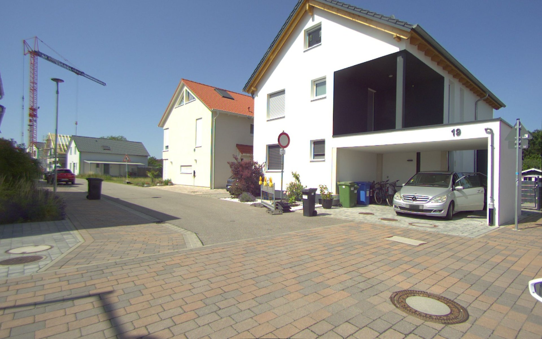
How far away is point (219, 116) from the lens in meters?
21.5

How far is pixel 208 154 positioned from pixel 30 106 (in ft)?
195

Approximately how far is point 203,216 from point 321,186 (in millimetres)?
5044

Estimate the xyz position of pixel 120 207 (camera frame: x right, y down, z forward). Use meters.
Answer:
(-5.85, 1.34, 10.70)

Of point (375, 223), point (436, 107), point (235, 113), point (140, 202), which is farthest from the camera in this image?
point (235, 113)

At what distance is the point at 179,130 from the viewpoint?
82.1 ft

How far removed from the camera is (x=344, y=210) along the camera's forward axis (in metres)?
10.3

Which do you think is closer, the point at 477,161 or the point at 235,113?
the point at 477,161

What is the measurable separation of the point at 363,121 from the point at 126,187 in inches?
662

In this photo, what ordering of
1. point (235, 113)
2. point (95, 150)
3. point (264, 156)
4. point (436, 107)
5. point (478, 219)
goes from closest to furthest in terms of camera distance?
point (478, 219) < point (436, 107) < point (264, 156) < point (235, 113) < point (95, 150)

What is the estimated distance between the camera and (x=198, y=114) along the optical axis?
73.3ft

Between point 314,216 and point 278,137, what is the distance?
3.41 metres

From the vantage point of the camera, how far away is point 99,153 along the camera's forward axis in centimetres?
5549

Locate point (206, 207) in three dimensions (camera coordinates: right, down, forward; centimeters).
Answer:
(-262, 136, 1086)

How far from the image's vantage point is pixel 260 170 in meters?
16.4

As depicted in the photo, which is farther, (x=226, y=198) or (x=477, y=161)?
(x=477, y=161)

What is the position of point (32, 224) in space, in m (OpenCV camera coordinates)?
(-6.04, 1.28, 6.98)

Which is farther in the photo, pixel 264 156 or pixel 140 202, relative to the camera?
pixel 264 156

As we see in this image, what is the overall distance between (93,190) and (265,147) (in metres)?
9.18

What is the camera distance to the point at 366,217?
8.81 meters

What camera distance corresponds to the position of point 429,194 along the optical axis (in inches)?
350

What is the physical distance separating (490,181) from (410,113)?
6.68 m

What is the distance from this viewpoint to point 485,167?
8.39m
